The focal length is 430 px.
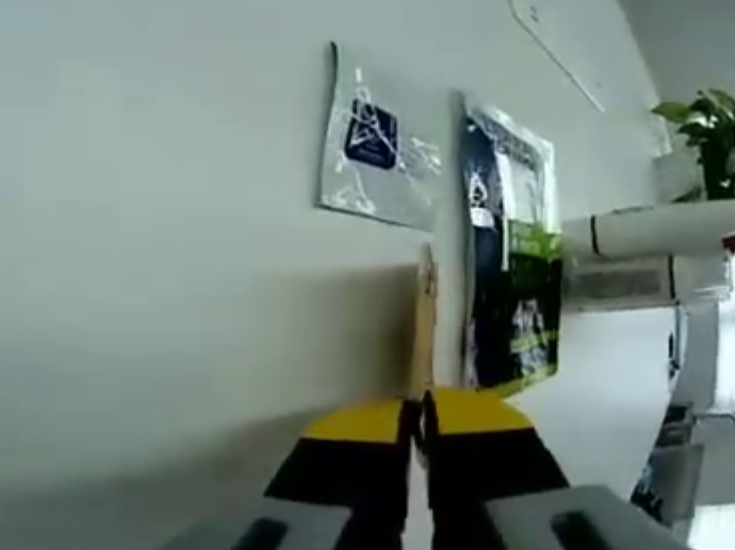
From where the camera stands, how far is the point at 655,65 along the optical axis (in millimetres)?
1875

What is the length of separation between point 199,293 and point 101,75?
61 millimetres

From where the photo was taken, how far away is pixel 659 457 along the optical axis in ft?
4.895

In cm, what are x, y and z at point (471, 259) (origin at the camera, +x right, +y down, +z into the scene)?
(4.6, -0.7, 18.4)

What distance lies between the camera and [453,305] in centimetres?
17.9

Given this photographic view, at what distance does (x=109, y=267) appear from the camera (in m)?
0.087

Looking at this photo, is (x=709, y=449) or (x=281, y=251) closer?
(x=281, y=251)

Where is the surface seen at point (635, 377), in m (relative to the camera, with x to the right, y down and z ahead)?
(0.363, 0.159, 0.492)

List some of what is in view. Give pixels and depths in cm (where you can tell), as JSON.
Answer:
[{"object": "thin tan packet", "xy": [425, 309]}, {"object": "dark green packet", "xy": [511, 255], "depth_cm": 20.8}, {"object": "blue label", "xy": [373, 141], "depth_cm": 14.8}, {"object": "white table", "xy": [87, 221], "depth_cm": 8.3}, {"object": "potted plant", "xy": [725, 141], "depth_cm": 66.5}, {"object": "white tube", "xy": [691, 229], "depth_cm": 18.5}]

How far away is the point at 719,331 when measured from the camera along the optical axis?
1.780 metres

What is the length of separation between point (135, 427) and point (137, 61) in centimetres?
9.2

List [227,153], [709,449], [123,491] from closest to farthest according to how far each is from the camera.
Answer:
[123,491] → [227,153] → [709,449]

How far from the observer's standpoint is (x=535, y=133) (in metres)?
0.258

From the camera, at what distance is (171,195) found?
0.098 metres

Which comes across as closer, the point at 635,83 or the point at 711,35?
the point at 635,83

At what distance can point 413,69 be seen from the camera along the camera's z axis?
166 millimetres

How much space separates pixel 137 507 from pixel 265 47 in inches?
5.44

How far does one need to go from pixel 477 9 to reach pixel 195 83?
0.193m
